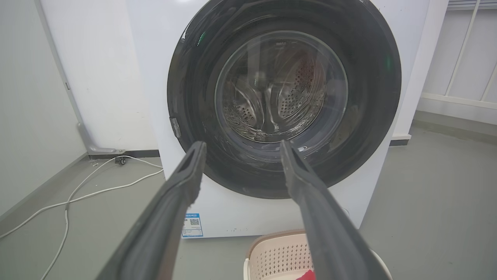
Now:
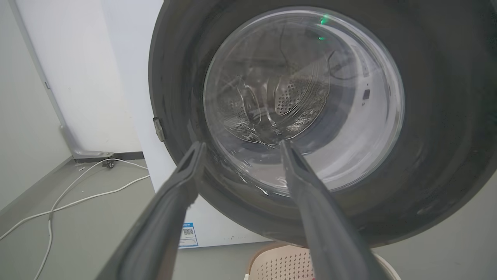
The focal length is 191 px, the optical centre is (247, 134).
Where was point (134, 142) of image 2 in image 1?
[146, 140]
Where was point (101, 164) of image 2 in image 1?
[113, 160]
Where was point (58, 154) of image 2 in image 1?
[74, 150]
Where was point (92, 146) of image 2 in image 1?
[106, 143]
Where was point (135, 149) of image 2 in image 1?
[145, 148]
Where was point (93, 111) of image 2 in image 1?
[108, 110]
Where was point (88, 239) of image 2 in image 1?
[102, 228]
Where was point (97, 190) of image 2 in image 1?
[109, 185]
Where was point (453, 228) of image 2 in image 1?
[447, 230]
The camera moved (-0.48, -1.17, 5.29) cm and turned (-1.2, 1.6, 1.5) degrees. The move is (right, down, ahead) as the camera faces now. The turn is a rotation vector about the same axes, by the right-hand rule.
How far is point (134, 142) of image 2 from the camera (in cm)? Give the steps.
Same point in image 1: (146, 140)
Lens distortion: small
Without the rotation = (146, 140) rotated by (1.2, -1.6, -1.5) degrees = (139, 139)
Shift in x = 139 - 134 = 5 px, too small to triangulate
Depth by eye: about 104.9 cm
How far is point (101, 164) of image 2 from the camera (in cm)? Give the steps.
Same point in image 1: (113, 160)
Lens distortion: small
Without the rotation = (113, 160) rotated by (1.2, -1.6, -1.5) degrees = (106, 160)
Shift in x = 106 - 101 = 5 px, too small to triangulate
Depth by eye: about 106.5 cm
